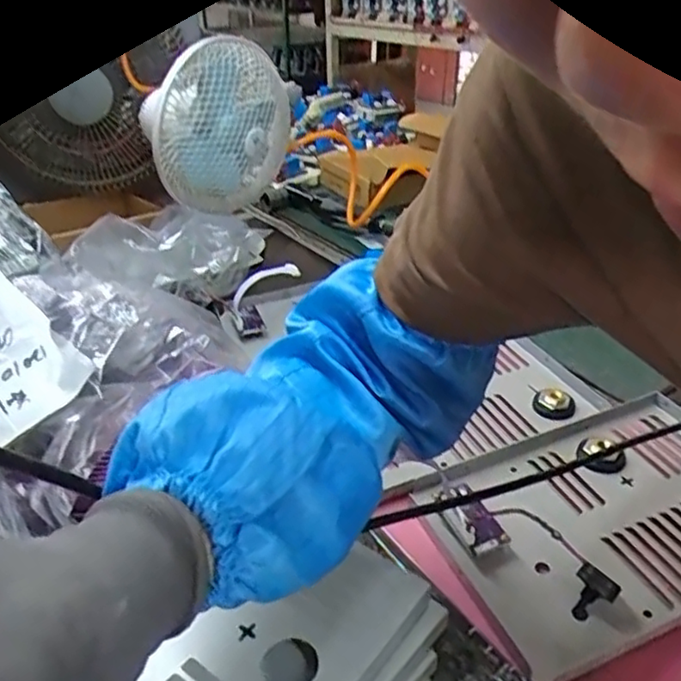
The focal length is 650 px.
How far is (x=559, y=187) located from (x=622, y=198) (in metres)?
0.025

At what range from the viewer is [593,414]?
23.85 inches

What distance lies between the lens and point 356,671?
0.347 metres

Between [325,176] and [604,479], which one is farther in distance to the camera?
[325,176]

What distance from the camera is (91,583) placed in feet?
0.615

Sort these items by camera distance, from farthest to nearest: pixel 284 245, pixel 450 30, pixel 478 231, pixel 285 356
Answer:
pixel 450 30 → pixel 284 245 → pixel 285 356 → pixel 478 231

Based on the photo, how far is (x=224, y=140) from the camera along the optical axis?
0.795 meters

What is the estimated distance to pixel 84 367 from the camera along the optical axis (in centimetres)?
46.0

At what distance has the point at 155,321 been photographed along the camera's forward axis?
60.7 cm

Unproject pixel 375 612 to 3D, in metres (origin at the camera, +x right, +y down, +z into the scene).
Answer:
(0.020, 0.158, 0.379)

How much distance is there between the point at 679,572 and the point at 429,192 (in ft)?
1.107

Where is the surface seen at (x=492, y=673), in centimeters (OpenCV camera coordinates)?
(9.6, 21.0, 41.0)

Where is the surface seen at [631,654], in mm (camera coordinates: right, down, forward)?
(187, 202, 417)

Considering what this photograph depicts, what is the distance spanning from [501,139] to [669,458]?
1.291 feet

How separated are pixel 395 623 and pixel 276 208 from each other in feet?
2.882

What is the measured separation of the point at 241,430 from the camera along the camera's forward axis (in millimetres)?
278

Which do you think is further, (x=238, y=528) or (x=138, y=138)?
(x=138, y=138)

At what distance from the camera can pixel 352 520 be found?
0.330 m

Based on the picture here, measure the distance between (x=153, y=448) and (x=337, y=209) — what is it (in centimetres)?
84.2

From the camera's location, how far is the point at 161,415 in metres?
0.275

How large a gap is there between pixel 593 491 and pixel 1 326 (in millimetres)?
476

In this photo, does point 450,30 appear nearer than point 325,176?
No

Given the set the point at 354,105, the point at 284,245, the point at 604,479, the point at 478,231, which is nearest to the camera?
the point at 478,231
